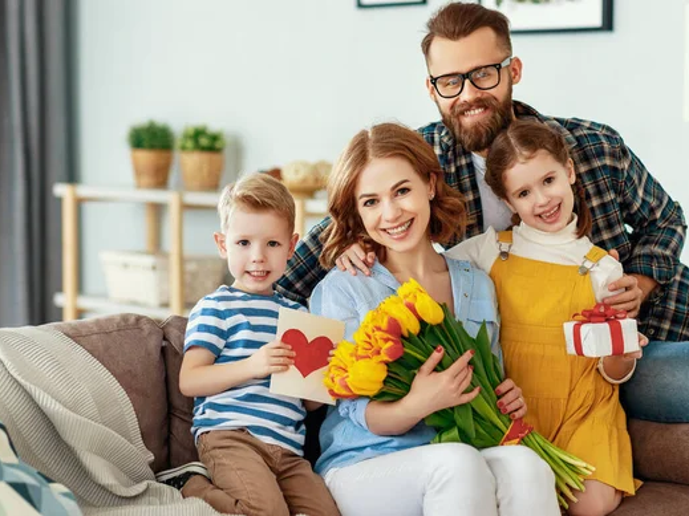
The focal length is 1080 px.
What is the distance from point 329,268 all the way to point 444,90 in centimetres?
55

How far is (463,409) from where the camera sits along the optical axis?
6.66 ft

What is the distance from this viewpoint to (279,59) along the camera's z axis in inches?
181

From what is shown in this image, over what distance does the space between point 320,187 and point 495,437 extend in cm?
211

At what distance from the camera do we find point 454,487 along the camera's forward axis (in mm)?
1886

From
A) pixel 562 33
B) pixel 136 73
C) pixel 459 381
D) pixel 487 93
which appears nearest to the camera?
pixel 459 381

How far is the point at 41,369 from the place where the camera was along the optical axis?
6.56 feet

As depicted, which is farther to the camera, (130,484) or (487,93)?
(487,93)

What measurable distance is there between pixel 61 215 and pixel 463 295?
10.8ft

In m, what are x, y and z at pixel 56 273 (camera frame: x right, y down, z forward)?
(-1.37, 0.08, 5.15)

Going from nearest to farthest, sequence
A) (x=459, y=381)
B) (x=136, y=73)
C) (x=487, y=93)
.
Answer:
(x=459, y=381)
(x=487, y=93)
(x=136, y=73)

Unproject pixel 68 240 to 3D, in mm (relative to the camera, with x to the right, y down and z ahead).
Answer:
(-1205, -75, 4735)

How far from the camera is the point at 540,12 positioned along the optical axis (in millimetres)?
3872

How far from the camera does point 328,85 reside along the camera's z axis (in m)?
4.46

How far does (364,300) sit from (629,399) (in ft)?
2.09

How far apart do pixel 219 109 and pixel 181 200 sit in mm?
579

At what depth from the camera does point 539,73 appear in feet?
12.8

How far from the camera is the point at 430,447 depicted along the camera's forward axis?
1.97 meters

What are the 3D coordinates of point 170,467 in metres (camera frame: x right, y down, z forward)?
(-0.36, 0.43, 2.23)

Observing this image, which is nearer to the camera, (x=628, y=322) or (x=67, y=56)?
(x=628, y=322)

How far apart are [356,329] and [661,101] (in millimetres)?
1973

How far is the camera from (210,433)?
6.91ft

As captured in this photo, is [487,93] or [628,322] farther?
[487,93]
